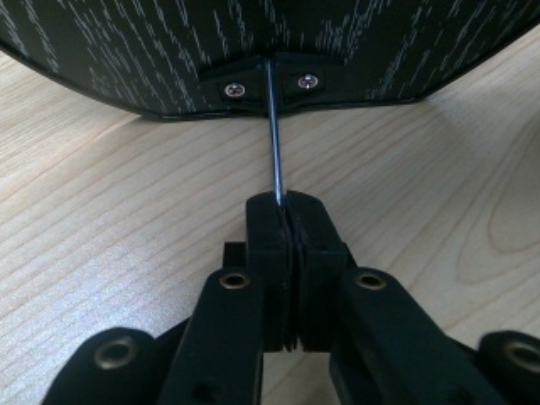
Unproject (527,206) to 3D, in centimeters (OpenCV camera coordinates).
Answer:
(7.6, 0.1, 11.3)

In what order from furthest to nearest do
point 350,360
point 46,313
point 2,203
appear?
point 2,203 > point 46,313 > point 350,360

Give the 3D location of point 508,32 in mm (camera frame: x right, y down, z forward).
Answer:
(65, -47, 105)

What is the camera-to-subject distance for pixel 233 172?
0.128 metres

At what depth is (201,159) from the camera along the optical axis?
5.19 inches

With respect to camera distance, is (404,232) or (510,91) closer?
(404,232)

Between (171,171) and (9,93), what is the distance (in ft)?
0.314

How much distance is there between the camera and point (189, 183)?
0.126m

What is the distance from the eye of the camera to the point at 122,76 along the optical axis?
0.365ft

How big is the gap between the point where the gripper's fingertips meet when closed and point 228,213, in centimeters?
1.8

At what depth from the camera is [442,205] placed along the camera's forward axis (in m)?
0.116

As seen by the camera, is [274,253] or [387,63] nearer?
[274,253]

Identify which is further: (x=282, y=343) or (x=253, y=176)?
(x=253, y=176)

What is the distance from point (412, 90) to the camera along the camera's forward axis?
0.431 ft

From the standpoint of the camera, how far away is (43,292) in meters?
0.106

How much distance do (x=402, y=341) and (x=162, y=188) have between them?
3.69 inches

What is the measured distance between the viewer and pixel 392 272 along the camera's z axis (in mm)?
106

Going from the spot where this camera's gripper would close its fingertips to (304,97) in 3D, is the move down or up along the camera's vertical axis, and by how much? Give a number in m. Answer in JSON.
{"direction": "up", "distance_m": 0.038}

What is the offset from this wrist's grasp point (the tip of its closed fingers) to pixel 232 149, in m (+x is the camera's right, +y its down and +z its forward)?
(-0.016, -0.026, 0.021)

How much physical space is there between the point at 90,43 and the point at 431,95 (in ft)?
0.384

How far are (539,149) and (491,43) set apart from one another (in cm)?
4.1

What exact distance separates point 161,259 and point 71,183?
0.049 m

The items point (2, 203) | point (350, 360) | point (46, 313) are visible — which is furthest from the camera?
point (2, 203)

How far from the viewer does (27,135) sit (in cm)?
14.2

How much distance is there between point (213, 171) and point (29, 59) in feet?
0.211

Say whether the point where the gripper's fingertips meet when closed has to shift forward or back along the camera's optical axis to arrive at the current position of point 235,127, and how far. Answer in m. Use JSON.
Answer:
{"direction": "forward", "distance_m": 0.026}

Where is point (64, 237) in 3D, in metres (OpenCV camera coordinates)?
(-0.068, 0.012, 0.116)
